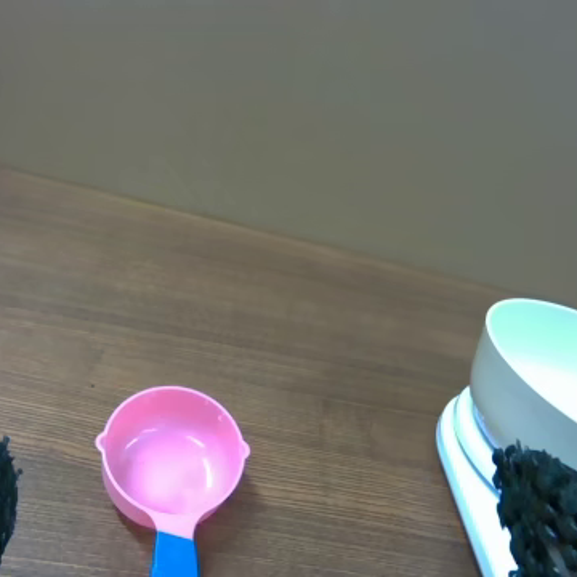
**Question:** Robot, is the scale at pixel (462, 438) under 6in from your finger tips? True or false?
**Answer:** False.

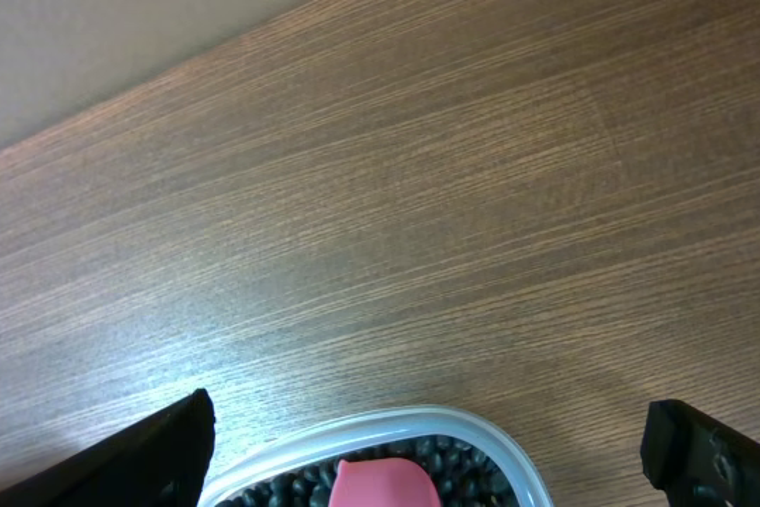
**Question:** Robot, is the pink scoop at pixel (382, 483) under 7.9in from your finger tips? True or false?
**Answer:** True.

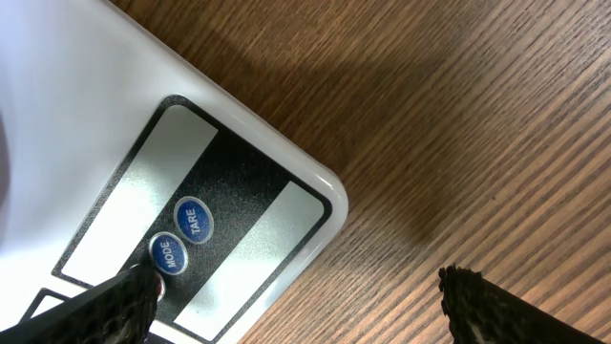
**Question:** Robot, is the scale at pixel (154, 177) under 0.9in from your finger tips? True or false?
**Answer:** False.

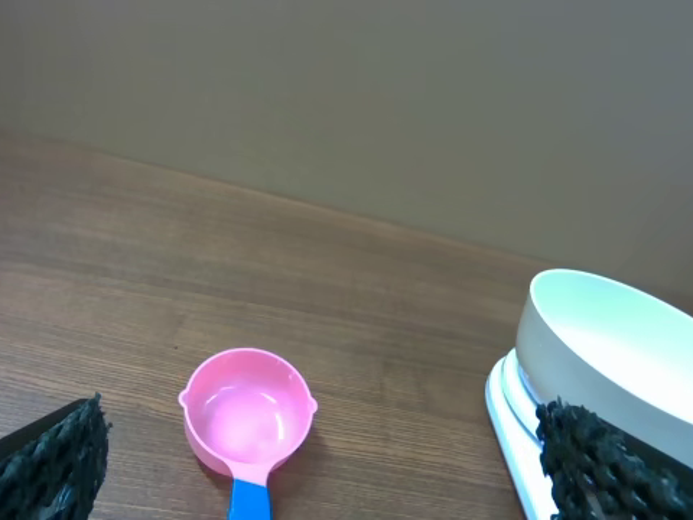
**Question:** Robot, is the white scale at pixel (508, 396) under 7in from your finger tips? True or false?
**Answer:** False.

